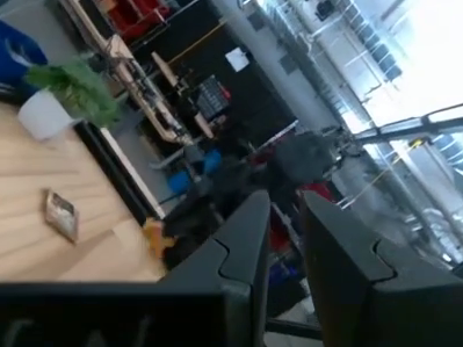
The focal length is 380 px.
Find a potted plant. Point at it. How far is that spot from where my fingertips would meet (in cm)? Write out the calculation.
Where the fingertips would meet: at (286, 210), depth ≈ 11.0 cm
Potted plant: at (74, 99), depth ≈ 56.6 cm
Forward = object depth − fingertip depth = 56.6 − 11.0 = 45.6 cm
Right of the fingertips ≈ -27.7 cm
Down from the fingertips ≈ -8.8 cm
Total distance = √(forward² + right² + down²) = √(45.6² + (-27.7)² + (-8.8)²) = 54.1 cm
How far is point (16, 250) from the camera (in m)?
0.401
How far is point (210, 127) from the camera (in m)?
4.700
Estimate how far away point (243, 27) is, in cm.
471.0
